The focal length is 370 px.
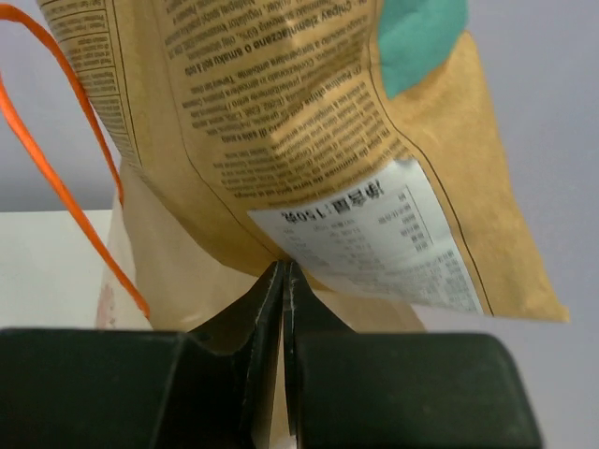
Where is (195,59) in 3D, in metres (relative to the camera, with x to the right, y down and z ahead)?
(-0.026, -0.043, 0.091)

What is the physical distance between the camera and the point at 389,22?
0.09m

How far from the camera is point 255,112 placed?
0.09 meters

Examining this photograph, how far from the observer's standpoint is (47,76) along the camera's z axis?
1.470 ft

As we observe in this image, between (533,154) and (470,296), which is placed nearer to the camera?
(470,296)

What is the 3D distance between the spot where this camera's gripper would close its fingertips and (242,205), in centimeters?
4.0

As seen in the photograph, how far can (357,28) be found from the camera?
88 millimetres

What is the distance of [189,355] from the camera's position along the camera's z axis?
36mm

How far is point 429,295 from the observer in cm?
12.7

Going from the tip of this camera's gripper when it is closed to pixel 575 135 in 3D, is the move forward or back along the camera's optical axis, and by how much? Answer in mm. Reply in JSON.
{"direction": "forward", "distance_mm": 126}

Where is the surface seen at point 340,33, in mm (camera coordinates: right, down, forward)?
(10, -47, 87)

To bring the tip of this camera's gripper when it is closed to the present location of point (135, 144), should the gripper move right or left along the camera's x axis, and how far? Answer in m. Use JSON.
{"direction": "left", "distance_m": 0.051}

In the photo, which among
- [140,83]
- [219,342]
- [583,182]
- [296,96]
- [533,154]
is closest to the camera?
[219,342]

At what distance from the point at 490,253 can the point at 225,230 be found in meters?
0.09

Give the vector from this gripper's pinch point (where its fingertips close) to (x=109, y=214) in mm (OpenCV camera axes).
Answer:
(-283, -40, 407)

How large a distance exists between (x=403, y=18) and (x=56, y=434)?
105 millimetres

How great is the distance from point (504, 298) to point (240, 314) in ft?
0.29

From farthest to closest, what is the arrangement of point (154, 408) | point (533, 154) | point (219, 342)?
point (533, 154) → point (219, 342) → point (154, 408)

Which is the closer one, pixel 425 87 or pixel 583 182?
pixel 425 87

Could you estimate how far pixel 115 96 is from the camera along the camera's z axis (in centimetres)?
12.0

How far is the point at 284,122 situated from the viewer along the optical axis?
0.312ft

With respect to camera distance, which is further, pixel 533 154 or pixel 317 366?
pixel 533 154

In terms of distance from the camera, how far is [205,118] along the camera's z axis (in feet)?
0.33

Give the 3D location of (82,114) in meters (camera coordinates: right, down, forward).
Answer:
(-0.298, -0.159, 0.499)

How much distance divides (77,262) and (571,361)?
53.3 cm

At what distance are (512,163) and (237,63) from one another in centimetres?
29.8
